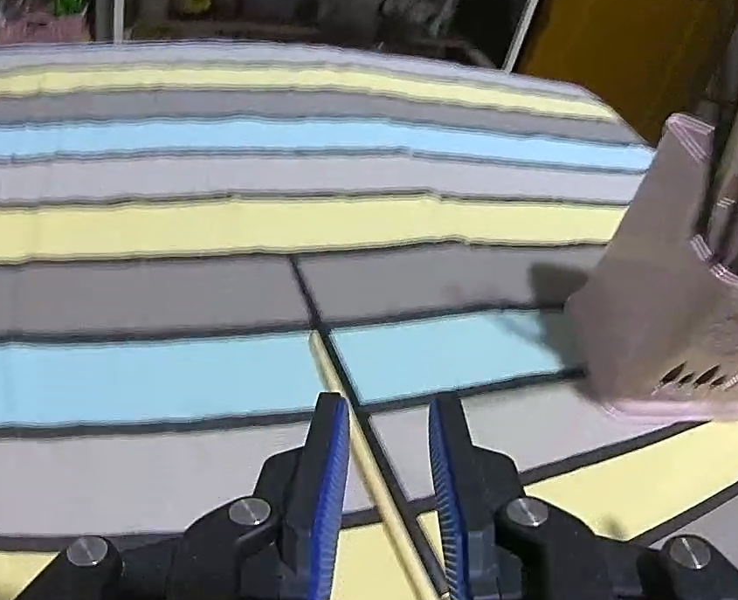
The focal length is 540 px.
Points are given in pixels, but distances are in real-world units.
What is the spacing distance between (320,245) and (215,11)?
4.167ft

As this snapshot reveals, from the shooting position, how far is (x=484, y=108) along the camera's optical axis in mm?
500

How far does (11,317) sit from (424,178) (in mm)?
289

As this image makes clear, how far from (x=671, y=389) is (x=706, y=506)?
7.2 cm

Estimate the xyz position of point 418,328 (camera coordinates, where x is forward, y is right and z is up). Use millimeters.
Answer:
(286, 26, -16)

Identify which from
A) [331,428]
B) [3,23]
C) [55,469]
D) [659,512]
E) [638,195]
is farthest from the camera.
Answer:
[3,23]

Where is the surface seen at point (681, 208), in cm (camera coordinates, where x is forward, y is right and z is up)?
(22.4, 15.0, 4.2)

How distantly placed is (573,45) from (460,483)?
1.658 meters

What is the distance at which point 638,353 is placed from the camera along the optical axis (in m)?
0.252

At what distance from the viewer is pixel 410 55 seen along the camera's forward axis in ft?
4.346

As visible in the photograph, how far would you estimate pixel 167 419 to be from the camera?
8.74 inches

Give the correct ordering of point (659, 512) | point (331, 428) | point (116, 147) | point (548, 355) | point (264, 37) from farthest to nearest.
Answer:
point (264, 37) → point (116, 147) → point (548, 355) → point (659, 512) → point (331, 428)

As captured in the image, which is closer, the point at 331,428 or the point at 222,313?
the point at 331,428

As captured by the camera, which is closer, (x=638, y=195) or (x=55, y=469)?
(x=55, y=469)

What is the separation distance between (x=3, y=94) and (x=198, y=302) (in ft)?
0.978

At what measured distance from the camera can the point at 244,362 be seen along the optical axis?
0.251 m

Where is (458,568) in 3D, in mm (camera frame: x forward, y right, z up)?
(72, 13, -40)

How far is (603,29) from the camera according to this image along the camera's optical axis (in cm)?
138.7

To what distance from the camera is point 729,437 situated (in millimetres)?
274

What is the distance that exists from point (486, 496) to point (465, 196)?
1.049 ft

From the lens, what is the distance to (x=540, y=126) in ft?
1.643

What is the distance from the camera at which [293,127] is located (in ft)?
1.303
